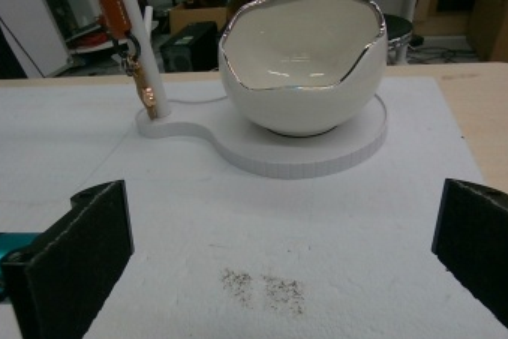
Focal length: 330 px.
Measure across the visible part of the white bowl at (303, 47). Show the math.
Actual size ≈ 12.5 cm
Edges: (219, 68), (384, 68)
Size in the image = 384 - 219 = 165 px
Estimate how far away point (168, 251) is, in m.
0.22
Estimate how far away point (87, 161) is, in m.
0.32
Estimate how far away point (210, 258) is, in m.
0.21
